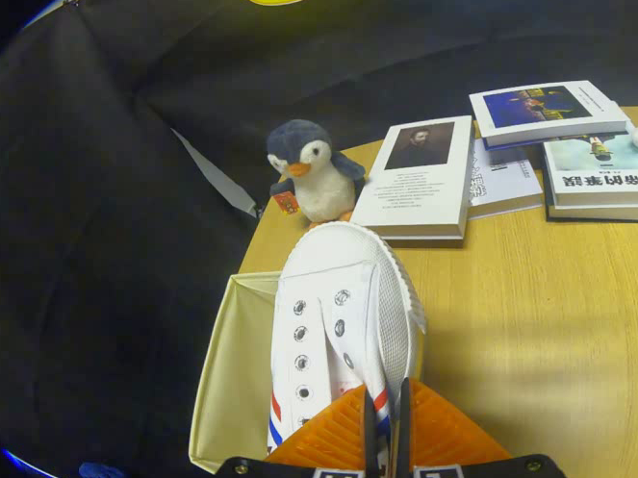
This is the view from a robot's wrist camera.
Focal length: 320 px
The open cream fabric storage box at <234, 376> sits 0.31 meters from the camera.
From the lens, the plush penguin at <311, 172> is about 0.49 meters away.
The Euclidean distance from the open cream fabric storage box at <234, 376> to the plush penguin at <311, 172> measures 0.35 meters.
Of the surface at <513, 289> and the surface at <538, 438>, the lower depth value goes to the surface at <538, 438>.
Measured point to point, the surface at <513, 289> and the surface at <527, 251> are 0.07 meters apart.
Looking through the camera, the surface at <242, 202> is about 1.14 meters away.
Between the surface at <436, 130> and the surface at <567, 424>, the nearer to the camera turns out to be the surface at <567, 424>.
From the lens, the surface at <444, 223> is about 0.37 meters away.
